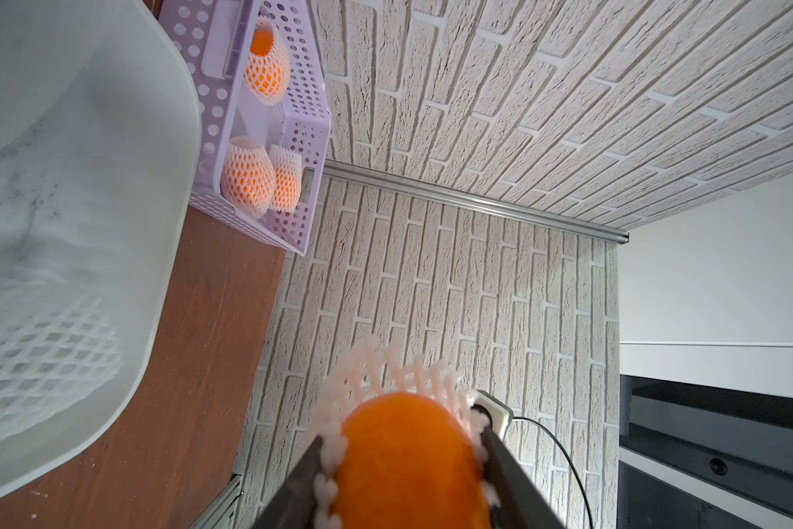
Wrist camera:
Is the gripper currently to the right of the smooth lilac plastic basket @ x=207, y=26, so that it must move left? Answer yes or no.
Yes.
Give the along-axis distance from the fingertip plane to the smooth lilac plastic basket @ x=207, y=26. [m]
0.248 m forward.
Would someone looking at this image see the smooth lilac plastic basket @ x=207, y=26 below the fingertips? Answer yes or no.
No.
